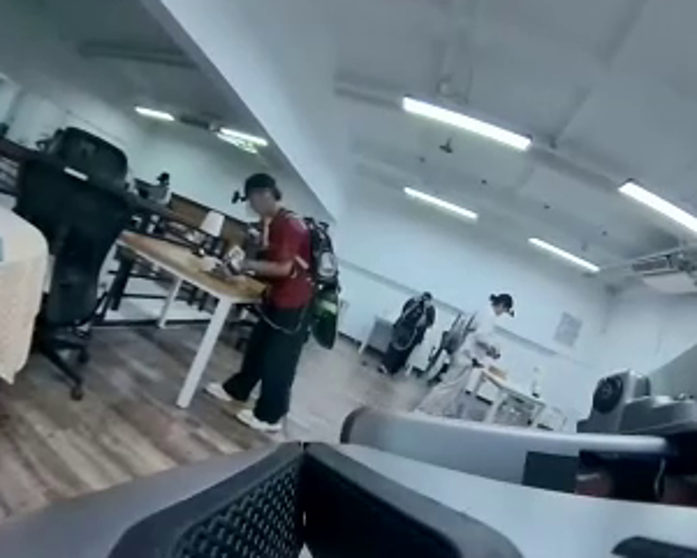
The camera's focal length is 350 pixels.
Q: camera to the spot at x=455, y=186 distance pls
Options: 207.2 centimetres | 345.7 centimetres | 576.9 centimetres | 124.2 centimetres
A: 576.9 centimetres
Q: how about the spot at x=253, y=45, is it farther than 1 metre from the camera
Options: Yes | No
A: Yes
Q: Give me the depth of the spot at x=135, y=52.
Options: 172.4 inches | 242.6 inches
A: 172.4 inches
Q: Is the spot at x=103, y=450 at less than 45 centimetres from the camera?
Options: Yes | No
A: No
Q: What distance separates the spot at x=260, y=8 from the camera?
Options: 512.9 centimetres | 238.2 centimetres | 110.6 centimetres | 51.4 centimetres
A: 238.2 centimetres
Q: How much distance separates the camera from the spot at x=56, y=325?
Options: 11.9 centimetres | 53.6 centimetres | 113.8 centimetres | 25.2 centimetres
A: 113.8 centimetres
